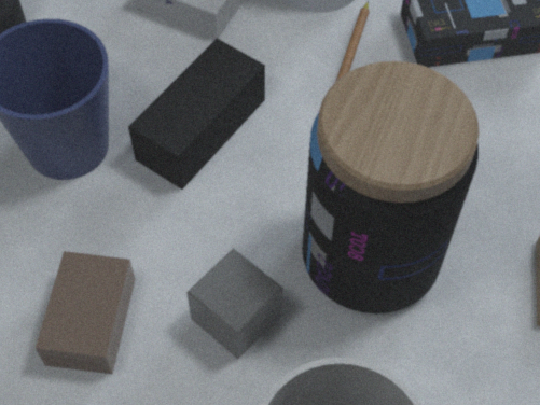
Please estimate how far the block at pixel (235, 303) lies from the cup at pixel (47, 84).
I'd say 20.5 cm.

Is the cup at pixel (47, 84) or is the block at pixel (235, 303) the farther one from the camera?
The cup, I'd say.

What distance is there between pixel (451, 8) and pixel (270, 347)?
Just about 27.7 cm.

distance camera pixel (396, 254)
I'd estimate 47.8 cm.

